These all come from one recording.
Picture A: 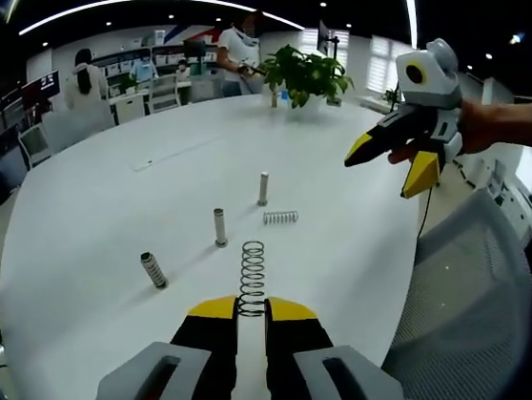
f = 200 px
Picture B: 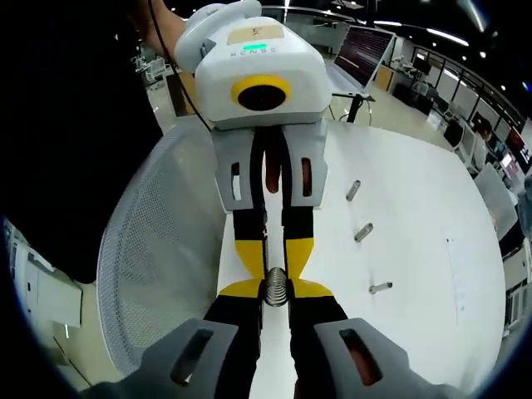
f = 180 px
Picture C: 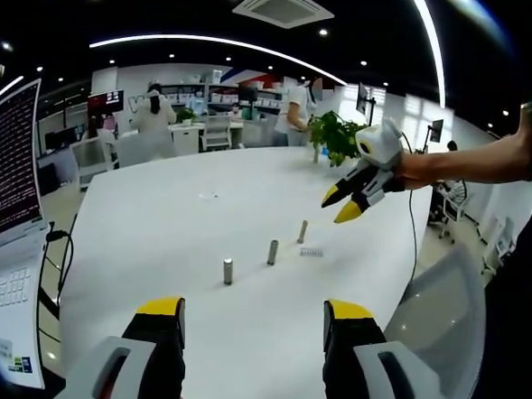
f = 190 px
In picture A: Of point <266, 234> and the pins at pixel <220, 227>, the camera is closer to the pins at pixel <220, 227>.
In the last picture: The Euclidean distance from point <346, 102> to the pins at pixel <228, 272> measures 657.0 cm.
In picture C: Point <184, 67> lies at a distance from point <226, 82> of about 149.5 cm.
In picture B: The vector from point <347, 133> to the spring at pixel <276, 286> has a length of 56.6 cm.
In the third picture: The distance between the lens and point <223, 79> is 516.2 cm.
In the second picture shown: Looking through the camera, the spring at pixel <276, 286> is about 11.1 cm away.
